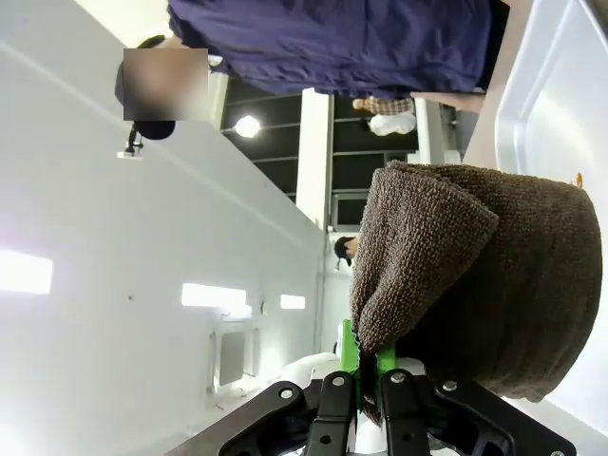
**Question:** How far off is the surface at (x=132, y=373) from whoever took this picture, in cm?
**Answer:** 196.3

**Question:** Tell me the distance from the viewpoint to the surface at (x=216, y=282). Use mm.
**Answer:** 2915

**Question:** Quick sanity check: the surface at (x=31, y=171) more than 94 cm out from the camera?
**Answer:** Yes

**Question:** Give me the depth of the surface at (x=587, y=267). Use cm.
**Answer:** 10.3

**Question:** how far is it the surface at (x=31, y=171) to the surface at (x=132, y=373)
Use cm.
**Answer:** 138.3

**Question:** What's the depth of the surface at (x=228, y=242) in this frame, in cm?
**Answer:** 310.9

